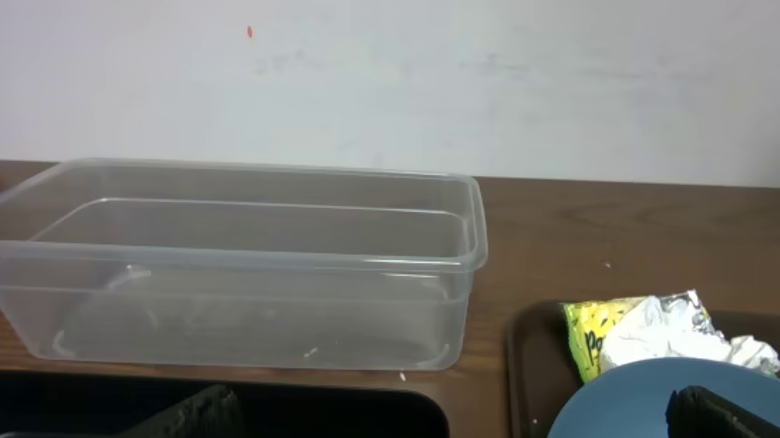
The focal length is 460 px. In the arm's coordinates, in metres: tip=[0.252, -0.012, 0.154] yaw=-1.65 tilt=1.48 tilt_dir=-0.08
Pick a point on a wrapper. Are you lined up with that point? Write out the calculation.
Wrapper: at (651, 333)
Where the gripper would land if it went straight down: below the picture
Error right in the picture: about 0.148 m
Error up in the picture: about 0.184 m
Picture right, in the arm's axes = (cos(yaw), sin(yaw)) = (cos(-1.65), sin(-1.65)) = (-0.079, -0.997)
Picture up, in the arm's axes = (-sin(yaw), cos(yaw)) = (0.997, -0.079)
Move = error right * picture right + error up * picture up = 0.148 * (-0.079, -0.997) + 0.184 * (0.997, -0.079) = (0.172, -0.162) m
Target = tip + move = (0.252, -0.012) + (0.172, -0.162) = (0.424, -0.174) m
Length of the move = sqrt(0.172^2 + (-0.162)^2) = 0.236 m
Lined up (within 0.02 m)? 0.236 >= 0.02, so no
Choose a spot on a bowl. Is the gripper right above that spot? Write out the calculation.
Bowl: at (611, 430)
Where the gripper would land if it went straight down: below the picture
Error right in the picture: about 0.098 m
Error up in the picture: about 0.105 m
Picture right, in the arm's axes = (cos(yaw), sin(yaw)) = (cos(-1.65), sin(-1.65)) = (-0.079, -0.997)
Picture up, in the arm's axes = (-sin(yaw), cos(yaw)) = (0.997, -0.079)
Move = error right * picture right + error up * picture up = 0.098 * (-0.079, -0.997) + 0.105 * (0.997, -0.079) = (0.097, -0.106) m
Target = tip + move = (0.252, -0.012) + (0.097, -0.106) = (0.349, -0.118) m
Length of the move = sqrt(0.097^2 + (-0.106)^2) = 0.144 m
Lined up (within 0.02 m)? 0.144 >= 0.02, so no
